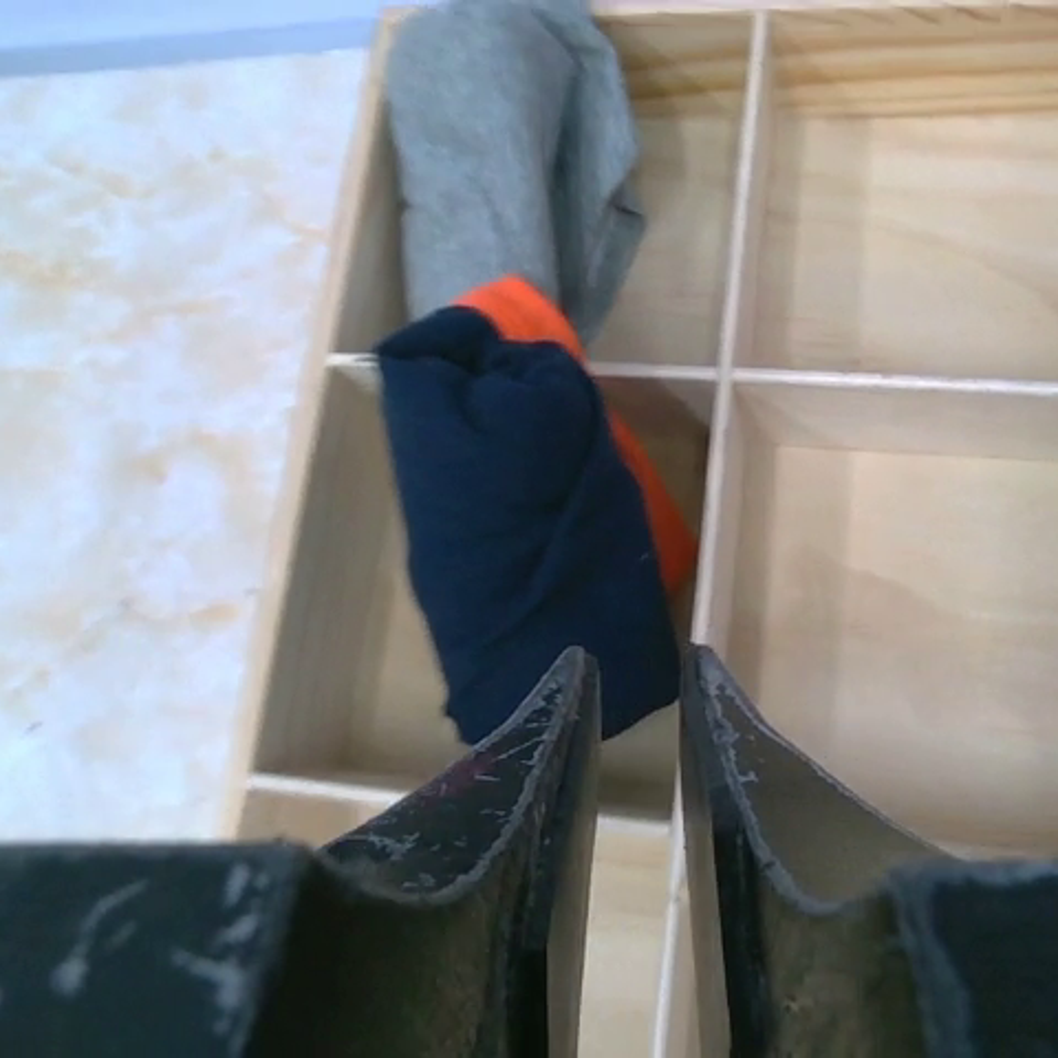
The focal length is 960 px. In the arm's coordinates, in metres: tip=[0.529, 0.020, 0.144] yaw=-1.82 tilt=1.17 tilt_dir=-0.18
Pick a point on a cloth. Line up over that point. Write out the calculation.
Cloth: at (505, 87)
Spot straight below the gripper: (716, 735)
Gap right in the image ≈ -0.044 m
Gap up in the image ≈ 0.158 m
Image right, in the arm's axes = (cos(yaw), sin(yaw)) = (cos(-1.82), sin(-1.82)) = (-0.247, -0.969)
Image up, in the arm's axes = (-sin(yaw), cos(yaw)) = (0.969, -0.247)
Move = gap right × image right + gap up × image up = -0.044 × (-0.247, -0.969) + 0.158 × (0.969, -0.247) = (0.164, 0.004) m
Goal = tip + move = (0.529, 0.020) + (0.164, 0.004) = (0.693, 0.024) m
Distance to move = √(0.164² + 0.004²) = 0.164 m
Lined up to begin with (within 0.02 m)? 0.164 ≥ 0.02, so no
